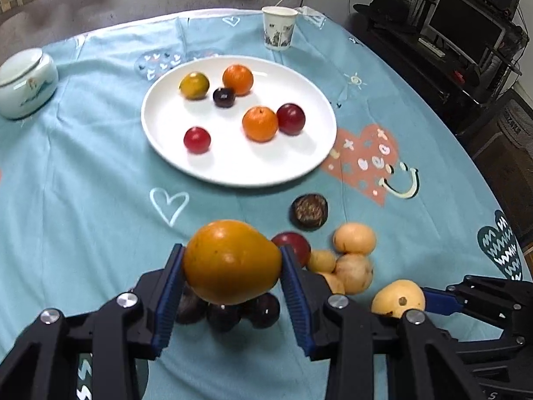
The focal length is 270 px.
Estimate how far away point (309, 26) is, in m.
0.57
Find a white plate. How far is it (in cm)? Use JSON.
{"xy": [267, 167], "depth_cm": 31.1}
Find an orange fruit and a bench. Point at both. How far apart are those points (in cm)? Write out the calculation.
Orange fruit: at (232, 260), depth ≈ 9.9 cm
Bench: at (66, 175), depth ≈ 29.1 cm
Difference across the image ≈ 21.1 cm
Depth difference = 29.1 - 9.9 = 19.2 cm
Total distance = √(difference across the image² + depth difference²) = √(21.1² + 19.2²) = 28.5 cm
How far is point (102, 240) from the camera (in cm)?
25.0
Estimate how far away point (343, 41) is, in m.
0.52
